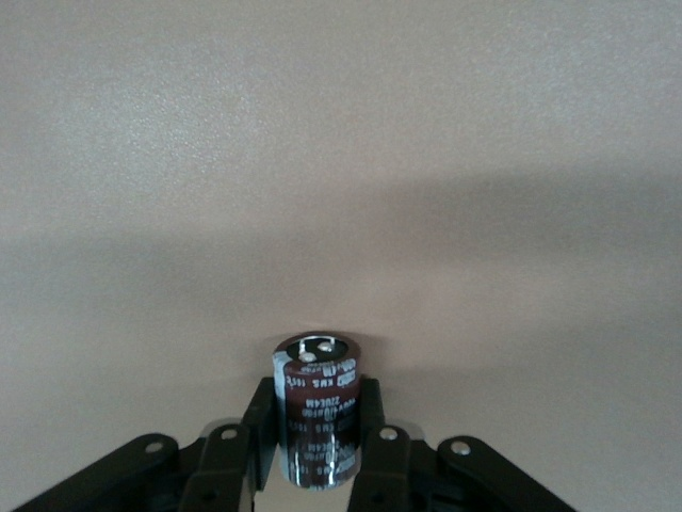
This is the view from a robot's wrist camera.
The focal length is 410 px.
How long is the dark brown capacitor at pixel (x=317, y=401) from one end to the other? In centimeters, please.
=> I make the dark brown capacitor at pixel (x=317, y=401) about 5.2 cm.
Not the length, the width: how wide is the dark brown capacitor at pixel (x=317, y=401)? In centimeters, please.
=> Looks like 2.7 cm.
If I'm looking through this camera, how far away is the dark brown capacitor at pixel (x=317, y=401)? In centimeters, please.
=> Somewhere near 13.1 cm.
